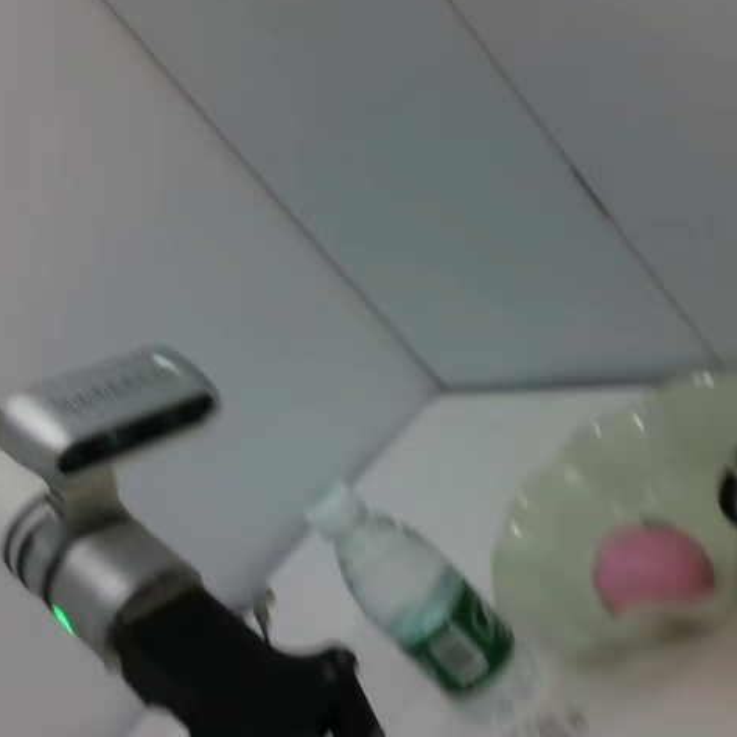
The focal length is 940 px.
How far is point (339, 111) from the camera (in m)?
0.802
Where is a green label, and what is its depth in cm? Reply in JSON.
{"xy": [468, 644], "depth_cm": 55.5}
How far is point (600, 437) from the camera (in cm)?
65.3
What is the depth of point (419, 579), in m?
0.548
